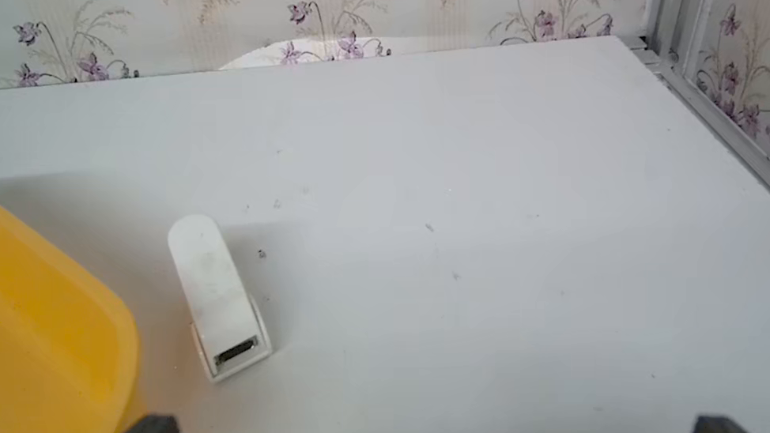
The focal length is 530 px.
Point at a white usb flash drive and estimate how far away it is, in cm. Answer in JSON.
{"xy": [226, 317], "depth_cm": 21.7}
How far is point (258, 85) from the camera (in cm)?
42.7
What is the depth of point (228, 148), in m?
0.36
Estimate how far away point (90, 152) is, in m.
0.36
